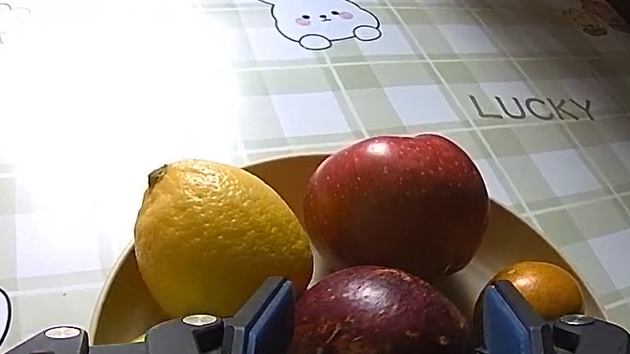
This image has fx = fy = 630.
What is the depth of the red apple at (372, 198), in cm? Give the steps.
Real span ≈ 6.8 cm
Edges: (305, 189), (488, 215)
Apparent span = √((488 − 305)² + (215 − 189)²) = 185 px
Depth = focal length × real span ÷ apparent span = 630 × 6.8 ÷ 185 = 23.2 cm
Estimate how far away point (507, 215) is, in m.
0.262
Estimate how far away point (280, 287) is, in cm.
13.6
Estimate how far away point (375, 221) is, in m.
0.214
